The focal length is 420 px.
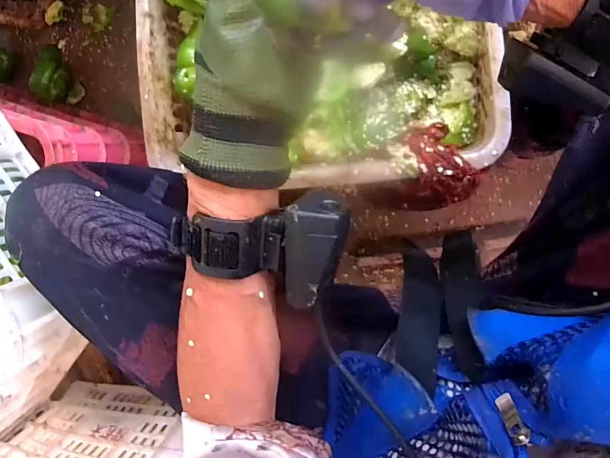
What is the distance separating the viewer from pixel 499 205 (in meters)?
0.634

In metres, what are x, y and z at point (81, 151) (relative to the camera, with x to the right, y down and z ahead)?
(-0.300, -0.089, 0.501)

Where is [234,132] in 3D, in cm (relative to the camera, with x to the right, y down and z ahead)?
(-3.7, -5.0, 21.6)

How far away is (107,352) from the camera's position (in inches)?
11.41

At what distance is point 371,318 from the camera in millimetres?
351

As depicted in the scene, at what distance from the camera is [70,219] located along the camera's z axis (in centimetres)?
25.9

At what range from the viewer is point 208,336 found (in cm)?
24.9

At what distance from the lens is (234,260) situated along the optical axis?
23.5cm

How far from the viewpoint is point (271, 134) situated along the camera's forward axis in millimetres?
225

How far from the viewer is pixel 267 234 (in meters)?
0.243

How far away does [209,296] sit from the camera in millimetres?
245
